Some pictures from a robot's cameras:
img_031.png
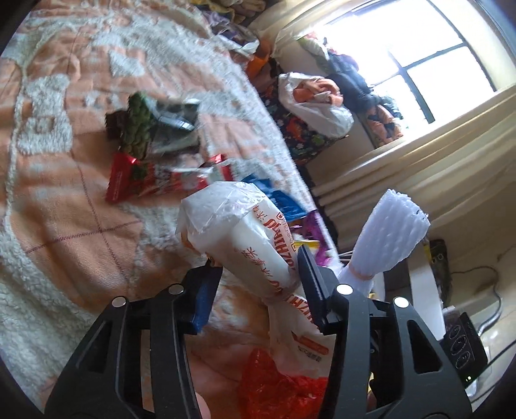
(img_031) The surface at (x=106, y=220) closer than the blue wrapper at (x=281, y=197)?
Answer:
Yes.
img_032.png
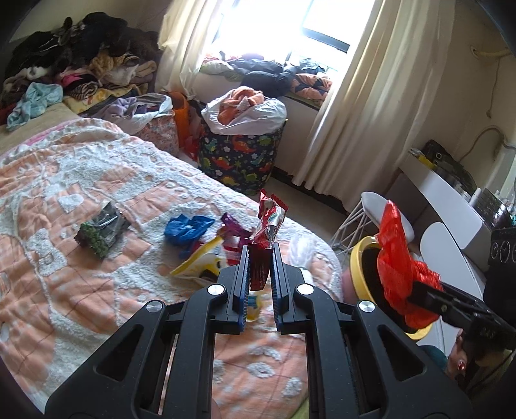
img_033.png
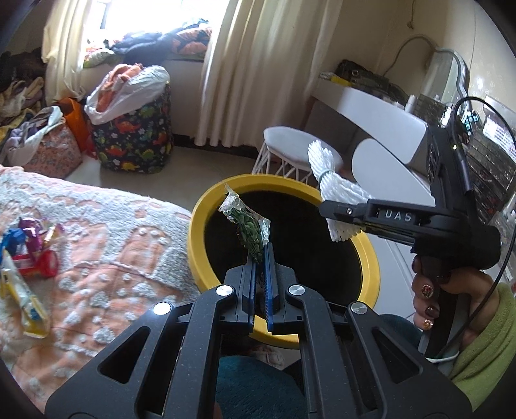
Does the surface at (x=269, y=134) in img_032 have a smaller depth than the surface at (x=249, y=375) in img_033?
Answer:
No.
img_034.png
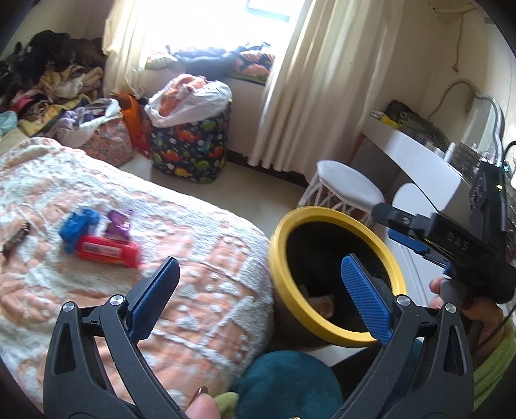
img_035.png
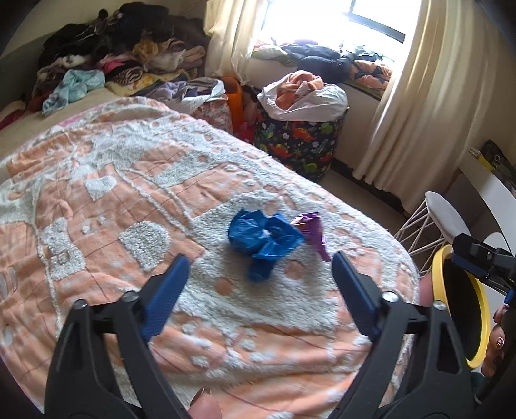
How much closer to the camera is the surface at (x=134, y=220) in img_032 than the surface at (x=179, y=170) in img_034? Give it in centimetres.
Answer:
87.7 cm.
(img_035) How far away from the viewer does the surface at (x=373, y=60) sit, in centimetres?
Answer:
About 91.0 cm.
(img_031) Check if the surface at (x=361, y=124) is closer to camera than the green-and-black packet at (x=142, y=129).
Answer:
No.
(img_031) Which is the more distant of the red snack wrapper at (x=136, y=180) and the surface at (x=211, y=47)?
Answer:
The surface at (x=211, y=47).
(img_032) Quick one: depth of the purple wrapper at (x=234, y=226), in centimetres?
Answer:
About 26.6 cm.
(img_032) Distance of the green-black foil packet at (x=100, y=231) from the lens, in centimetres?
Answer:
About 18.6 cm.
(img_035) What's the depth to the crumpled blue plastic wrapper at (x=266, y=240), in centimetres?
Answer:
About 18.1 cm.
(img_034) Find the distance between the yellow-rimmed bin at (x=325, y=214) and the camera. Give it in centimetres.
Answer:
About 37.7 cm.
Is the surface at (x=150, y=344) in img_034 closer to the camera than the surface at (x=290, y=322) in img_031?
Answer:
No.
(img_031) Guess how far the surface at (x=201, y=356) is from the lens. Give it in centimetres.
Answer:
About 10.6 cm.
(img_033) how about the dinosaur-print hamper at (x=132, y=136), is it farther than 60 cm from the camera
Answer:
Yes.
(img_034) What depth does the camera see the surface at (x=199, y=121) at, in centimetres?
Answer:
About 93.3 cm.
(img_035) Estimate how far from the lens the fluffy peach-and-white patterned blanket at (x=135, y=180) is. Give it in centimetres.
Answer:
About 22.9 cm.
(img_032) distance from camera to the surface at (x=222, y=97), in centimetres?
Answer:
About 106.1 cm.
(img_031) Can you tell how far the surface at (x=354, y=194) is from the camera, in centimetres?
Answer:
About 121.4 cm.
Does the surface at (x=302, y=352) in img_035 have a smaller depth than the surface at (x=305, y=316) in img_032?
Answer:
No.
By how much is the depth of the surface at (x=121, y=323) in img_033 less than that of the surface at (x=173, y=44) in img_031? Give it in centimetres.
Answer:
8.0 cm.
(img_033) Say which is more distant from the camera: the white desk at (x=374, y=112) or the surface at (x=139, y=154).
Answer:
The surface at (x=139, y=154).
